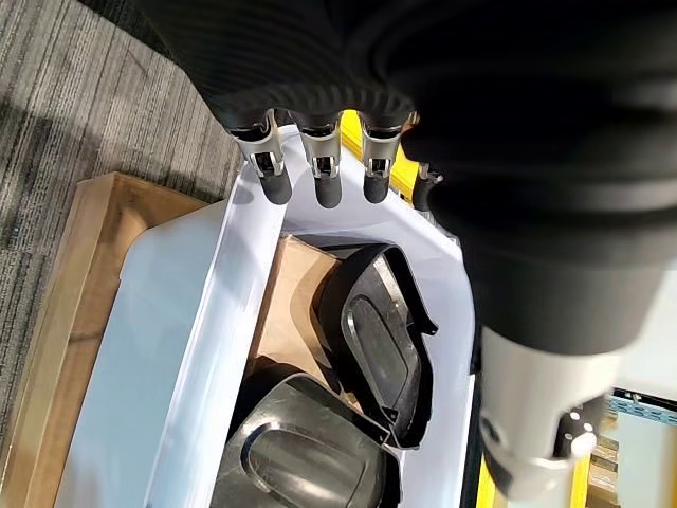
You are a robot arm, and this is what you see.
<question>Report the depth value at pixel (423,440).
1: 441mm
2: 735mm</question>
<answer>1</answer>
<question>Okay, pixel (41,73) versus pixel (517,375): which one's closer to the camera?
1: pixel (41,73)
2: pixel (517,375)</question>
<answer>2</answer>
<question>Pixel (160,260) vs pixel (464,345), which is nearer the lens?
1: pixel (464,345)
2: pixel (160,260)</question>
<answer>2</answer>
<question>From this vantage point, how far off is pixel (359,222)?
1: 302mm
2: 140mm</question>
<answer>1</answer>
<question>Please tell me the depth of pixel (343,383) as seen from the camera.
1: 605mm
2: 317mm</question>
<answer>2</answer>
